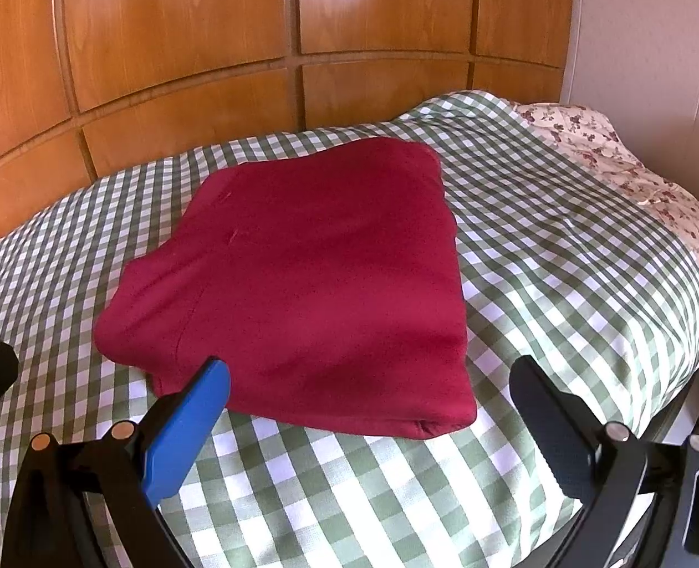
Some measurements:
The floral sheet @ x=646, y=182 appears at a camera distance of 17.0 in.
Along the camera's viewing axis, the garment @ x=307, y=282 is 7.3 in out.
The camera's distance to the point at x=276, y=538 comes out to 5.5 in.
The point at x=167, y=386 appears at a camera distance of 6.9 in.
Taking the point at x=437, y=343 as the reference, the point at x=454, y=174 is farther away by 10.4 in.
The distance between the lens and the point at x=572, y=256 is 11.2 in.
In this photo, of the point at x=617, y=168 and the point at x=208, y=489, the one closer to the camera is the point at x=208, y=489.
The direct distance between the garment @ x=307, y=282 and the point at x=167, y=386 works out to 4.1 in.
